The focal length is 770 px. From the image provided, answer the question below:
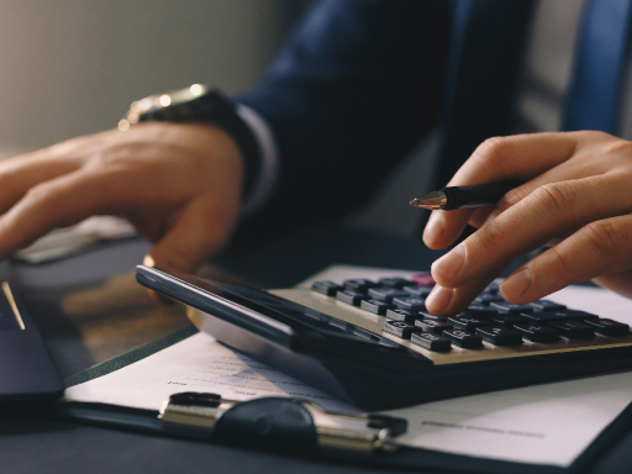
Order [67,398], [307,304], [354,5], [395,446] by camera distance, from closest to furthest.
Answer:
[395,446] → [67,398] → [307,304] → [354,5]

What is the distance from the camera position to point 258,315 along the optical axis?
34 cm

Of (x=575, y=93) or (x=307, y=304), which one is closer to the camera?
(x=307, y=304)

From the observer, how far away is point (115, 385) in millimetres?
386

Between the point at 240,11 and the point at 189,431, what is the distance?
218 centimetres

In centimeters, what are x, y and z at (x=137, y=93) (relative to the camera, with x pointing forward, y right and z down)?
(213, -50, -40)

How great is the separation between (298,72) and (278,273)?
0.49 m

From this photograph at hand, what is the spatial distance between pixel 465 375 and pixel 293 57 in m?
0.84

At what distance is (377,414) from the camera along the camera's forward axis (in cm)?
34

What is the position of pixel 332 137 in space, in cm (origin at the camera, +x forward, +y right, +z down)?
(100, 2, -13)

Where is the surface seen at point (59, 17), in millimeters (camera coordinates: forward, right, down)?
(1894, -633, -542)

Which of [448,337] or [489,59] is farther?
[489,59]

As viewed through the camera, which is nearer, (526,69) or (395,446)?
(395,446)

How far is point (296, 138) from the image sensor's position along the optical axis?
93cm

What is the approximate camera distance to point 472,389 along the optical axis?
1.19 ft

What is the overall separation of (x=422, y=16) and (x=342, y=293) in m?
0.82

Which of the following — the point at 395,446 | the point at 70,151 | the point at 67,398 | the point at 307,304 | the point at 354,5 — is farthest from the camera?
the point at 354,5

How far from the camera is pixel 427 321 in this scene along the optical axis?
41 cm

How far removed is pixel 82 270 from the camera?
666 millimetres

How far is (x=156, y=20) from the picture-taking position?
2.12m

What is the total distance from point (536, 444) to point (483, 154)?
0.67 ft

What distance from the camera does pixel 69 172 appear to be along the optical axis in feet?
2.18

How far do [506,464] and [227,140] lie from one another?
52cm
